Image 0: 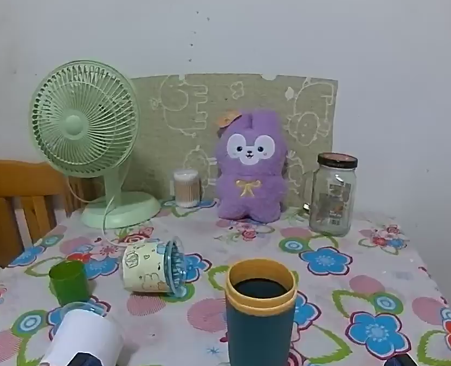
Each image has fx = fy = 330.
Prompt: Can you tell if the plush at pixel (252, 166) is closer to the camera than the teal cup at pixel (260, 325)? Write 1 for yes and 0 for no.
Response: 0

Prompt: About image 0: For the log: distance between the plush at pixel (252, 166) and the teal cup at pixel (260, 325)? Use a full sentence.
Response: As the crow flies, the plush at pixel (252, 166) to the teal cup at pixel (260, 325) is 41.3 cm.

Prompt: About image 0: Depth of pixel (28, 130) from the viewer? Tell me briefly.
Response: In camera coordinates, pixel (28, 130) has a depth of 78.6 cm.

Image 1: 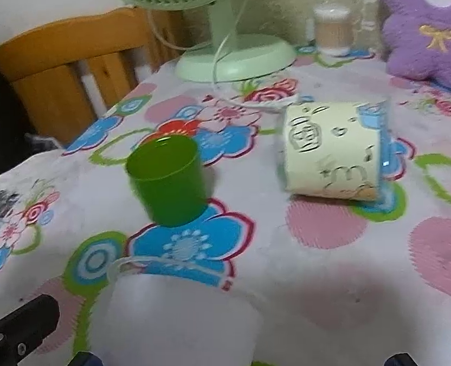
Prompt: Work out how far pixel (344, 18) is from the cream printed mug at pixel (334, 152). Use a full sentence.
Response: Measured in 3D, the distance from pixel (344, 18) to the cream printed mug at pixel (334, 152) is 33.9 cm.

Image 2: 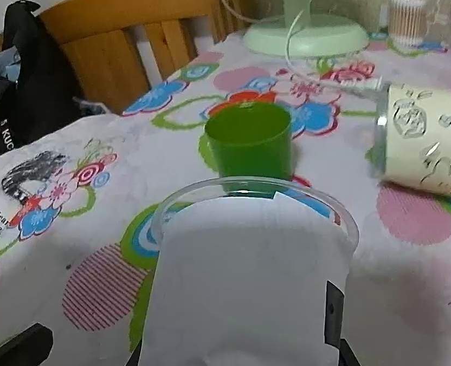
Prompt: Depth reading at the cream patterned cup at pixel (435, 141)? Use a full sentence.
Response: Looking through the camera, the cream patterned cup at pixel (435, 141) is about 15.4 cm away.

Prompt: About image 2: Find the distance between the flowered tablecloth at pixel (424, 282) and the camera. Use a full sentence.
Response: The camera's distance to the flowered tablecloth at pixel (424, 282) comes out to 14.7 cm.

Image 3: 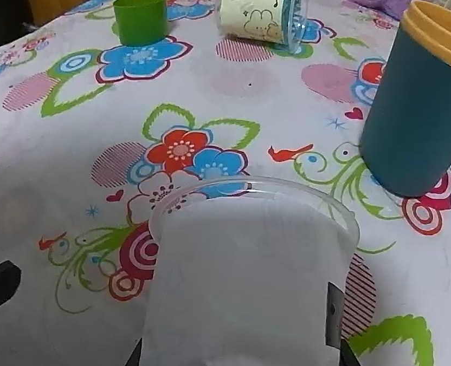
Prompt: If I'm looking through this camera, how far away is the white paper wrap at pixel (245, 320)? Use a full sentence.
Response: From the lens, the white paper wrap at pixel (245, 320) is about 7.4 cm away.

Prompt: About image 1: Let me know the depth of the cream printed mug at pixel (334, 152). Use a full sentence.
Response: The cream printed mug at pixel (334, 152) is at a depth of 18.7 cm.

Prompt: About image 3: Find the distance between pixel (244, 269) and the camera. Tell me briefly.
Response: The z-distance from the camera to pixel (244, 269) is 8.3 cm.

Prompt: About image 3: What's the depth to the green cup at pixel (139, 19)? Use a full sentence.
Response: The picture puts the green cup at pixel (139, 19) at a depth of 28.7 cm.

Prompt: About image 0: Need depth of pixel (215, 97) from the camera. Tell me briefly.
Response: The z-distance from the camera to pixel (215, 97) is 70.1 cm.

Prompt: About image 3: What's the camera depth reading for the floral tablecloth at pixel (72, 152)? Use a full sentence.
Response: Measured from the camera, the floral tablecloth at pixel (72, 152) is 20.7 cm away.

